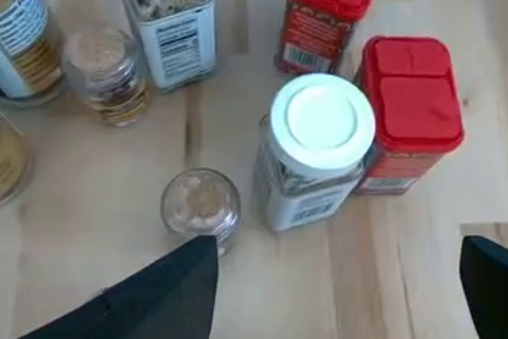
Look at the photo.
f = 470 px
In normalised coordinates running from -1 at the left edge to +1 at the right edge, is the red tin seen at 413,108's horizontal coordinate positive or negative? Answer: positive
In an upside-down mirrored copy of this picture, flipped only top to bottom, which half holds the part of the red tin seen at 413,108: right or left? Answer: right
